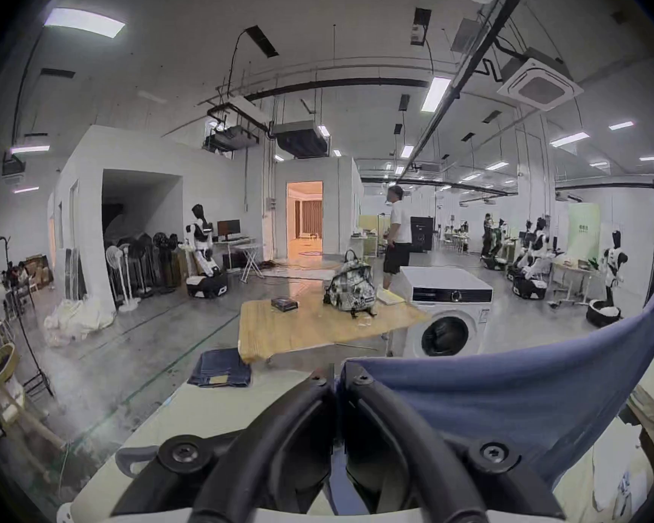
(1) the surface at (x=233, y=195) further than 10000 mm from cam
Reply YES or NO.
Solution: NO.
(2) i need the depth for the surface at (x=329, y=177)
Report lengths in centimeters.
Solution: 596 cm or so.
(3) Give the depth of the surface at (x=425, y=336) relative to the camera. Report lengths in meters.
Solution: Depth: 1.30 m.
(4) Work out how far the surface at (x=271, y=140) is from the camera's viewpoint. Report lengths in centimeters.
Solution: It's roughly 568 cm from the lens.
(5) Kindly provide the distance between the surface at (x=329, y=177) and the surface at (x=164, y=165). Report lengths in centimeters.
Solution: roughly 433 cm
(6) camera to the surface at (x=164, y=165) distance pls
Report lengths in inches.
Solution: 130 in or so.
